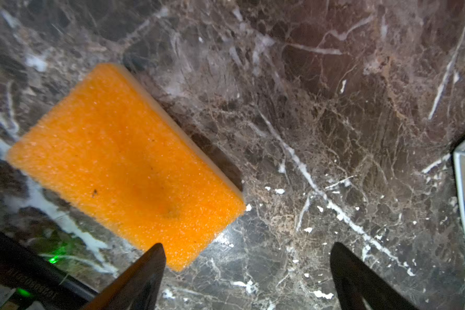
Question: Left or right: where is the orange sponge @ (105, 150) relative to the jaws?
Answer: left

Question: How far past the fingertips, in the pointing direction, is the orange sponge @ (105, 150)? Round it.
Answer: about 3 cm

